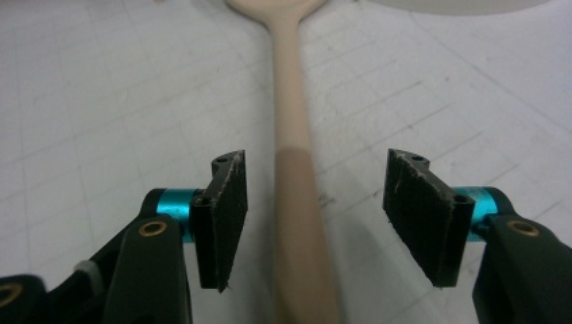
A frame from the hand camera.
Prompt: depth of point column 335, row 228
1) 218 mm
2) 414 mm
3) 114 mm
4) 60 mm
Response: 3) 114 mm

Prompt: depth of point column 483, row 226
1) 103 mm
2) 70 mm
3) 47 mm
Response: 2) 70 mm

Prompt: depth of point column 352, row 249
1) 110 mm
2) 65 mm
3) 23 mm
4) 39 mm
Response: 1) 110 mm

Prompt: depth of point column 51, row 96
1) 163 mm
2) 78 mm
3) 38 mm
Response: 1) 163 mm

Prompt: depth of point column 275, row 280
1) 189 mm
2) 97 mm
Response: 2) 97 mm

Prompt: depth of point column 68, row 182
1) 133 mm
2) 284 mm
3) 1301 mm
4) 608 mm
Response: 1) 133 mm

